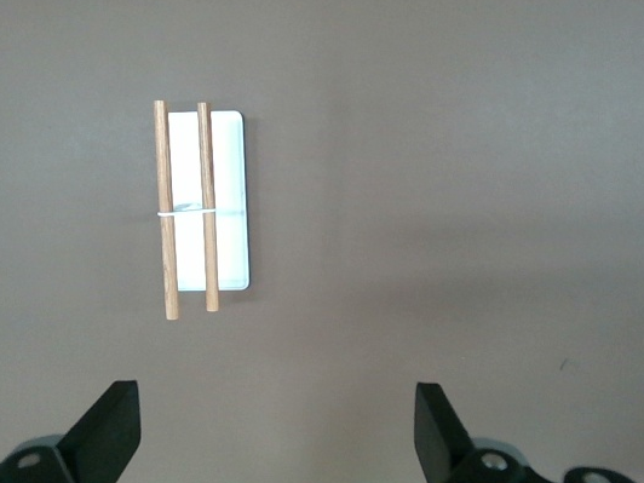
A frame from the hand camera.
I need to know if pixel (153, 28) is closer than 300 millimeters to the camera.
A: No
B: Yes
A: No
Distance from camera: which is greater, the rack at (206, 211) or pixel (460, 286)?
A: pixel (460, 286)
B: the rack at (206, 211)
A: pixel (460, 286)
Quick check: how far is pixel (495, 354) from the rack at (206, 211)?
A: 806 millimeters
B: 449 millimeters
B: 449 millimeters
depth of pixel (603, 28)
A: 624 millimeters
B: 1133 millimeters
A: 624 millimeters
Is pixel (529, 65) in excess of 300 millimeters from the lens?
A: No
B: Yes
B: Yes
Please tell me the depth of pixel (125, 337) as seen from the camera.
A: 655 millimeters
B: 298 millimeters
A: 655 millimeters
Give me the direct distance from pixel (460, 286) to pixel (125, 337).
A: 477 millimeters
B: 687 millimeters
A: 477 millimeters
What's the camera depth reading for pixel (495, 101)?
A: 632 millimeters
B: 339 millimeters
A: 632 millimeters
